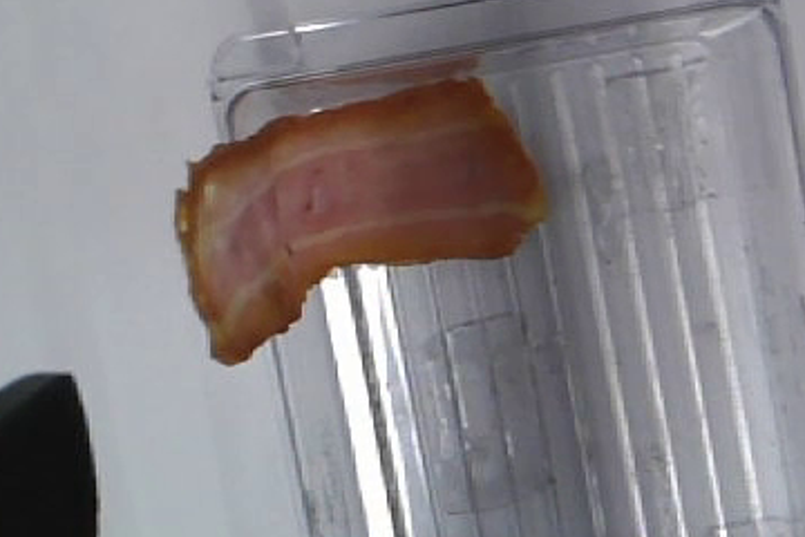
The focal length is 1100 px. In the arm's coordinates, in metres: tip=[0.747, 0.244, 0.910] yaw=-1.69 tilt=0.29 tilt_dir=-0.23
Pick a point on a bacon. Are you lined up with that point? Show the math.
Bacon: pixel (417, 175)
Where the gripper would land: (499, 222)
Error right in the image ≈ -0.022 m
Error up in the image ≈ 0.013 m
Image right, in the arm's axes = (cos(yaw), sin(yaw)) = (cos(-1.69), sin(-1.69)) = (-0.119, -0.993)
Image up, in the arm's axes = (-sin(yaw), cos(yaw)) = (0.993, -0.119)
Move = error right · image right + error up · image up = -0.022 · (-0.119, -0.993) + 0.013 · (0.993, -0.119) = (0.016, 0.020) m
Target = tip + move = (0.747, 0.244) + (0.016, 0.020) = (0.763, 0.264) m
Distance to move = √(0.016² + 0.020²) = 0.026 m
Lined up (within 0.02 m)? 0.026 ≥ 0.02, so no
